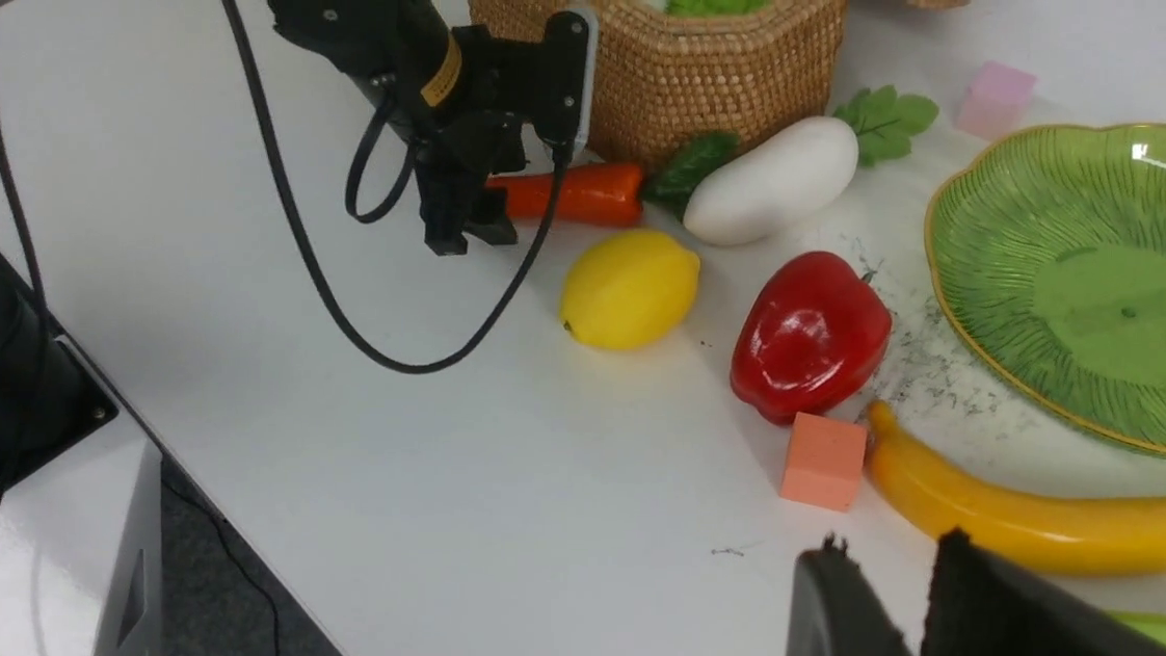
Query: Approaching the banana at pixel (1066, 536) to sweep it over to the lemon at pixel (632, 282): come at it from the right or left, in camera terms?
(a) right
(b) left
Result: a
Query: Consider two statements: the lemon at pixel (632, 282) is to the right of the banana at pixel (1066, 536), and the lemon at pixel (632, 282) is to the left of the banana at pixel (1066, 536). Which statement holds, the first claim or the second claim?
(a) the second claim
(b) the first claim
Result: a
